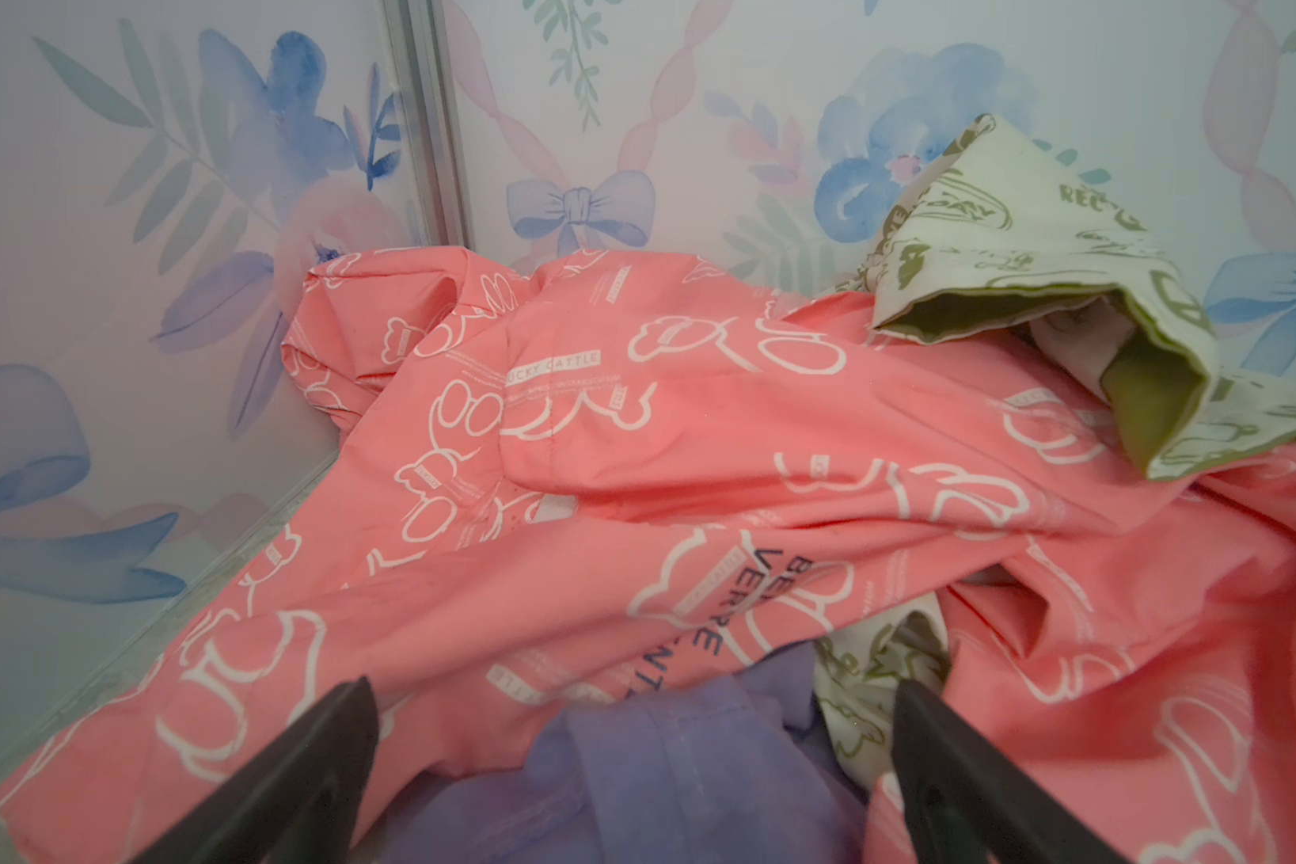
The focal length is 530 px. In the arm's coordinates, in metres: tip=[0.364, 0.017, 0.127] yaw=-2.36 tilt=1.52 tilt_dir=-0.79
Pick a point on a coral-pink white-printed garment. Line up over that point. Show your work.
Coral-pink white-printed garment: pixel (649, 472)
Where the gripper would land: (625, 804)
Offset right in the image ≈ 0.008 m
Offset up in the image ≈ 0.075 m
Image right, in the arm's axes = (cos(yaw), sin(yaw)) = (cos(-2.36), sin(-2.36)) = (-0.710, -0.704)
Image up, in the arm's axes = (-sin(yaw), cos(yaw)) = (0.704, -0.710)
Move = offset right × image right + offset up × image up = 0.008 × (-0.710, -0.704) + 0.075 × (0.704, -0.710) = (0.047, -0.059) m
New position = tip + move = (0.364, 0.017) + (0.047, -0.059) = (0.411, -0.042) m
Length of the move = √(0.047² + (-0.059)²) = 0.075 m
Lined up to begin with (within 0.02 m)? 0.075 ≥ 0.02, so no
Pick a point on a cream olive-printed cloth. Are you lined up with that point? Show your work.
Cream olive-printed cloth: pixel (1087, 287)
Where the gripper would land: (625, 804)
Offset right in the image ≈ 0.124 m
Offset up in the image ≈ 0.080 m
Image right, in the arm's axes = (cos(yaw), sin(yaw)) = (cos(-2.36), sin(-2.36)) = (-0.710, -0.704)
Image up, in the arm's axes = (-sin(yaw), cos(yaw)) = (0.704, -0.710)
Move = offset right × image right + offset up × image up = 0.124 × (-0.710, -0.704) + 0.080 × (0.704, -0.710) = (-0.032, -0.144) m
New position = tip + move = (0.364, 0.017) + (-0.032, -0.144) = (0.332, -0.127) m
Length of the move = √((-0.032)² + (-0.144)²) = 0.148 m
Lined up (within 0.02 m)? 0.148 ≥ 0.02, so no
